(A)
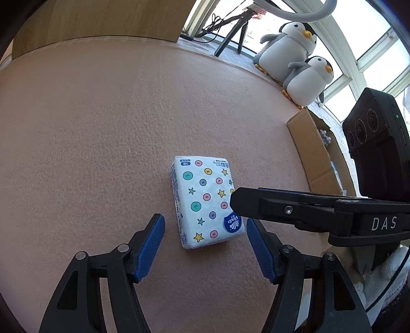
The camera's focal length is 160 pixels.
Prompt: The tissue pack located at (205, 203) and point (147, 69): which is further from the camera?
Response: point (147, 69)

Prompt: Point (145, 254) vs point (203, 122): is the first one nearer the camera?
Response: yes

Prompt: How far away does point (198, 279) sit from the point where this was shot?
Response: 4.7 in

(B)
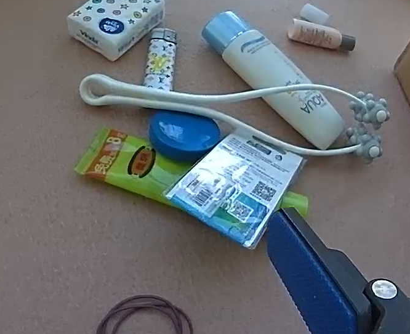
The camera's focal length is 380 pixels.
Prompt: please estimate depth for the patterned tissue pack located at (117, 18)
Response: 11.4 in

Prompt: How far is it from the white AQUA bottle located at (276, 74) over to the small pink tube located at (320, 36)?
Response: 3.7 in

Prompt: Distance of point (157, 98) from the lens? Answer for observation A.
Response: 7.2 in

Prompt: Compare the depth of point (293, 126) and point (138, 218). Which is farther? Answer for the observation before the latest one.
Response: point (293, 126)

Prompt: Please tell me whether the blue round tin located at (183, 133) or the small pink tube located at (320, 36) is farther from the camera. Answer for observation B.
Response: the small pink tube

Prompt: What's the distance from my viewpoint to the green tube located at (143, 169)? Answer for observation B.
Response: 9.9 in

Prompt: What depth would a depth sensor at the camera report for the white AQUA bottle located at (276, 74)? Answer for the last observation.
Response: 11.6 in

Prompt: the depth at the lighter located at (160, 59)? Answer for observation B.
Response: 11.9 in

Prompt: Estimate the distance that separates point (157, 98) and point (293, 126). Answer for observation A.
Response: 11.1 in

